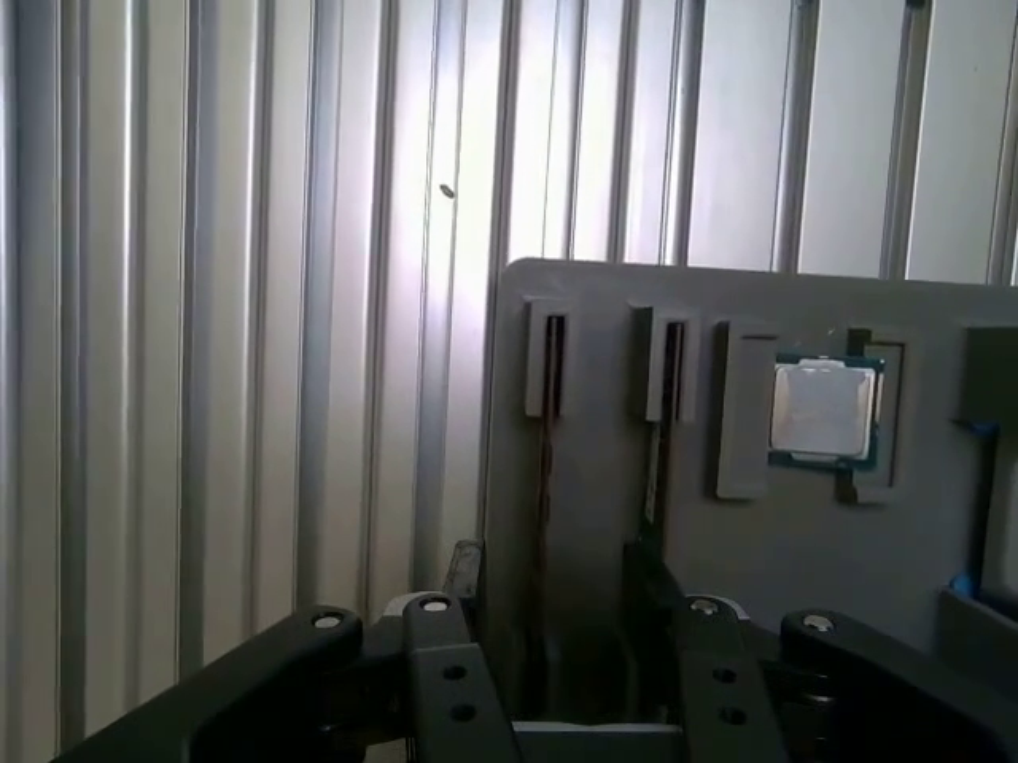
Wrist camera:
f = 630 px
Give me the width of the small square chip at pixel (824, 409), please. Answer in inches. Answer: 1.3 in.
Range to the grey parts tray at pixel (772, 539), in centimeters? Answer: 21.5 cm.
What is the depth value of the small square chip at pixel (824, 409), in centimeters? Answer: 20.4 cm.
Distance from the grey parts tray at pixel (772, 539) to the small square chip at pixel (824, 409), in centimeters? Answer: 4.8 cm.
